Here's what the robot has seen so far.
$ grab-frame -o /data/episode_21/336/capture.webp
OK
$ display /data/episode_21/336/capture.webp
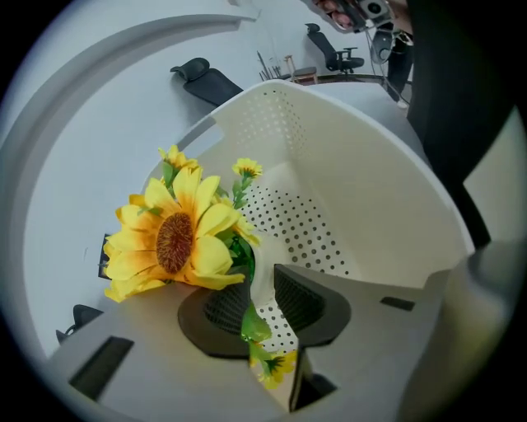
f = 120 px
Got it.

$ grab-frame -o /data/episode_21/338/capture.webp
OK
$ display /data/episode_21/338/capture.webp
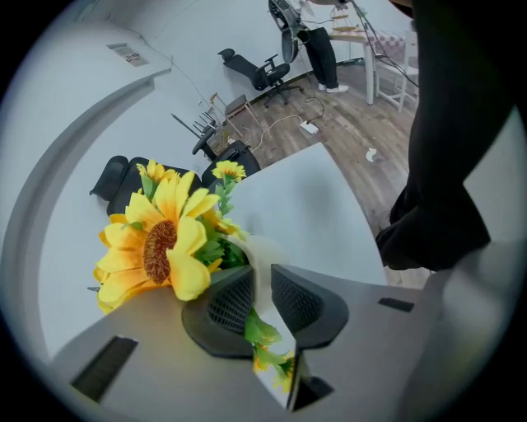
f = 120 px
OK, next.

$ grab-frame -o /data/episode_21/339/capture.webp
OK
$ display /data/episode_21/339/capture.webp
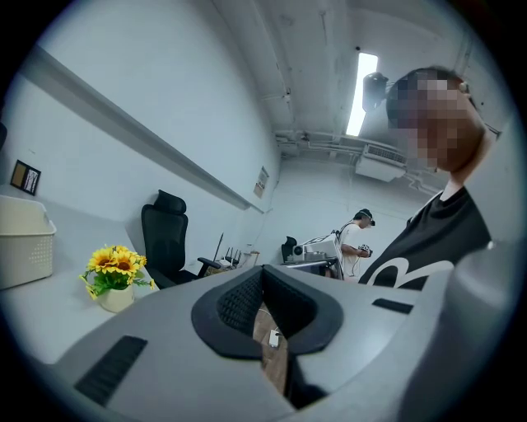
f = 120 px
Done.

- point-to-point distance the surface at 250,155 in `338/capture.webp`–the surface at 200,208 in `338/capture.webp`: 72.4 centimeters
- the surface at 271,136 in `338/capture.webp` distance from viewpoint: 136.5 centimeters
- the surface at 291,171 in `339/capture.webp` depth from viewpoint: 288.3 centimeters
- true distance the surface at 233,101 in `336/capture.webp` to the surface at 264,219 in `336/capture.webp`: 17.1 centimeters
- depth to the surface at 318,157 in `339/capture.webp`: 275.5 centimeters
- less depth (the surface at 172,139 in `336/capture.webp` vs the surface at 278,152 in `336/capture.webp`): the surface at 278,152 in `336/capture.webp`
